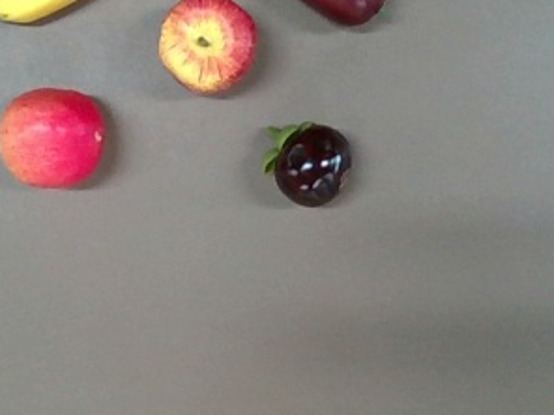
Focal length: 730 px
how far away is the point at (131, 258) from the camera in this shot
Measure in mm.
583
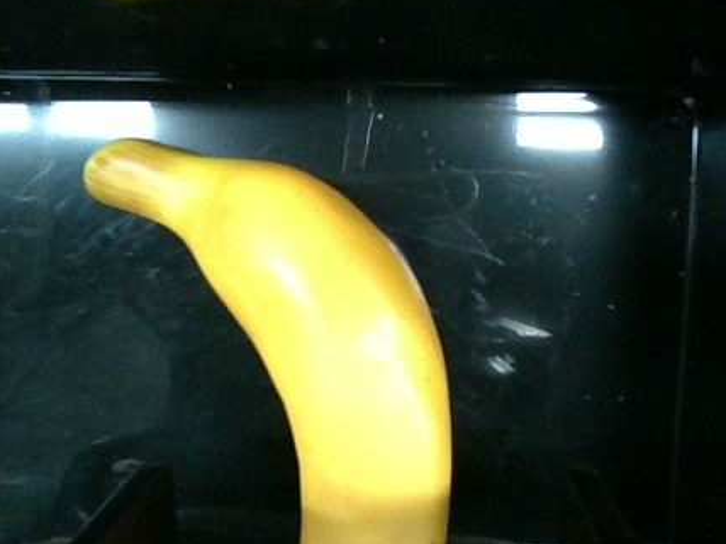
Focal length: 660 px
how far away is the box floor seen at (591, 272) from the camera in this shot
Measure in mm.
168
